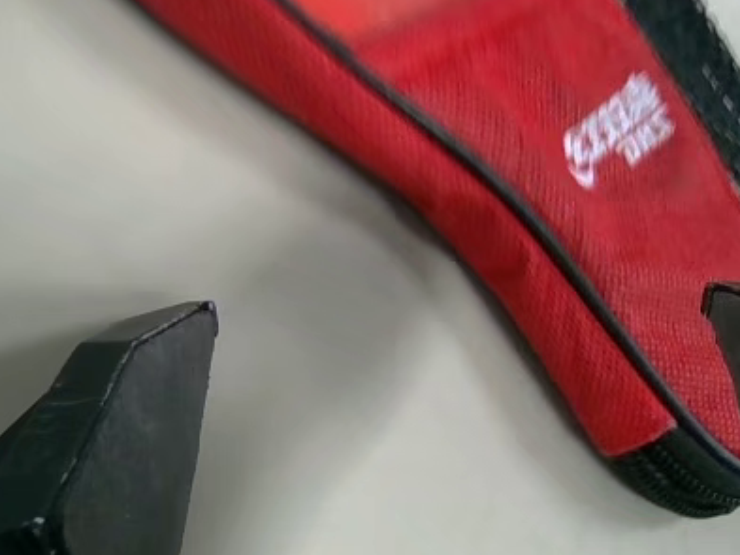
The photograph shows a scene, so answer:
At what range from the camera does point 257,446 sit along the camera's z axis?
10.8 centimetres

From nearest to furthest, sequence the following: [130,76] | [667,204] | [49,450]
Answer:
[49,450] → [130,76] → [667,204]

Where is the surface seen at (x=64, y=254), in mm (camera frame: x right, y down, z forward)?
(-41, -3, 102)

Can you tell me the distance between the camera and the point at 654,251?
6.11 inches

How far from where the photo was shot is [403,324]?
128 millimetres

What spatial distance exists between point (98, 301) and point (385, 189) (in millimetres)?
54

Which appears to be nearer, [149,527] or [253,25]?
[149,527]

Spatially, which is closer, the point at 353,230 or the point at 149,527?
the point at 149,527

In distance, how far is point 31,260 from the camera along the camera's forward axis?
0.326ft

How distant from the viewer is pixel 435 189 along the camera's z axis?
0.128 metres

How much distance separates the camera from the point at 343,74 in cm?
11.8

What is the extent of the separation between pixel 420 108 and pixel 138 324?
0.197 ft

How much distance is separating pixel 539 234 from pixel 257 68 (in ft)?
0.182

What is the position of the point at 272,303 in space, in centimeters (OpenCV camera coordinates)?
(-1.5, 0.4, 11.6)

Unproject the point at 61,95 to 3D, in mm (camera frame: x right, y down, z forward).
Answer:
(-44, -26, 106)

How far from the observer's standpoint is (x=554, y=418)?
14.0cm

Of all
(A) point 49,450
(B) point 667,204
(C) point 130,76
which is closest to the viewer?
(A) point 49,450

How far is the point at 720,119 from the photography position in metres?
0.191

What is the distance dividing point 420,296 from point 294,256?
25 mm

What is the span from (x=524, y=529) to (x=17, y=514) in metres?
0.090

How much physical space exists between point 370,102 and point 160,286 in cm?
4.4

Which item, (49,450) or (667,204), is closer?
(49,450)

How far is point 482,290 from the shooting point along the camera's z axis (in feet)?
0.459
